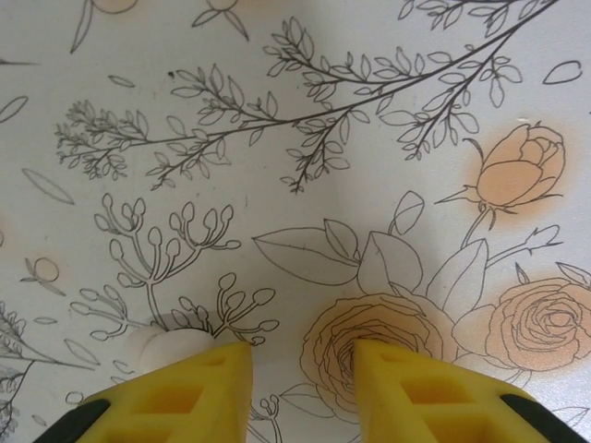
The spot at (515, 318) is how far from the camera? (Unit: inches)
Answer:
Around 3.4 in.
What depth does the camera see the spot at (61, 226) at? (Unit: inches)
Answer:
Around 3.5 in.
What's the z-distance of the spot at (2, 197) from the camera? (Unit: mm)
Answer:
It's 89 mm away.
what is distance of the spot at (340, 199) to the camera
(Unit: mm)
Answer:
The depth is 82 mm.
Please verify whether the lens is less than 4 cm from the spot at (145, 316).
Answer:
no
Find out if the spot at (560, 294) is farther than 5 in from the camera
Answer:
no
